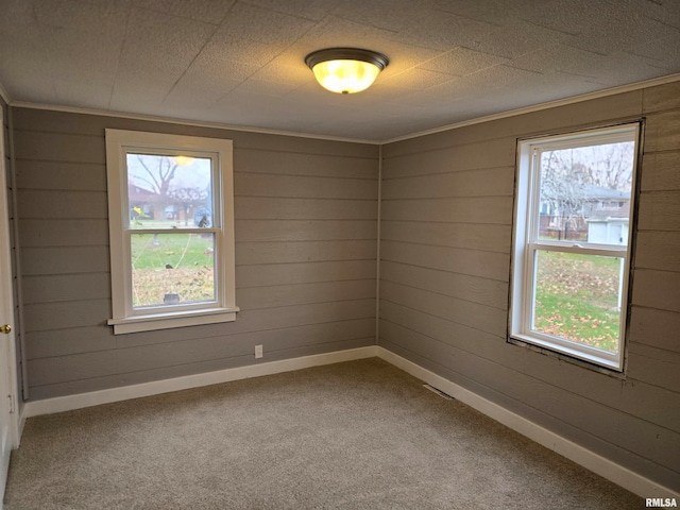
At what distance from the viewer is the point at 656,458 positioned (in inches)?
93.4

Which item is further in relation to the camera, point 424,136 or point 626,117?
point 424,136

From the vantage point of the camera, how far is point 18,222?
10.1 feet

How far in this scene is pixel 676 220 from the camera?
2.24m

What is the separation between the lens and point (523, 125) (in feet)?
9.83

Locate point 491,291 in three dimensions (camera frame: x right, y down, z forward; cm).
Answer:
(112, 27, 330)

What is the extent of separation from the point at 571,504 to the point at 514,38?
7.57 feet

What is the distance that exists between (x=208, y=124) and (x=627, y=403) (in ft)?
11.4

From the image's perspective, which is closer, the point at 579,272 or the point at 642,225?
the point at 642,225

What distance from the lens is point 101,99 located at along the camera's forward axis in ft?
9.48

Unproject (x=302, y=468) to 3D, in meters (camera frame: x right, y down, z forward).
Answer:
(-0.22, 1.27, 2.65)

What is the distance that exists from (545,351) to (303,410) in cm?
179

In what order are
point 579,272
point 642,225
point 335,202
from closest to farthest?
point 642,225 → point 579,272 → point 335,202

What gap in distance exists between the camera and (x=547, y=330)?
303 centimetres

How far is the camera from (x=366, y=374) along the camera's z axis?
4152 mm

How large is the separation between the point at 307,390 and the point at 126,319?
1556mm

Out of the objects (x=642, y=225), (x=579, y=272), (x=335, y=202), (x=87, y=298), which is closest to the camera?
(x=642, y=225)

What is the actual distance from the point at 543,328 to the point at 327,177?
2.27m

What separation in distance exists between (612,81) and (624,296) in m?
1.16

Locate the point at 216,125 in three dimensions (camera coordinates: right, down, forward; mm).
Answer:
(-1016, -1060, 3658)

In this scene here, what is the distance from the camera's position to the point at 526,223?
10.1 feet

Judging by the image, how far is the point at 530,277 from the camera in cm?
311

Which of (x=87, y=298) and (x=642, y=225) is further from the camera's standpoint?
(x=87, y=298)
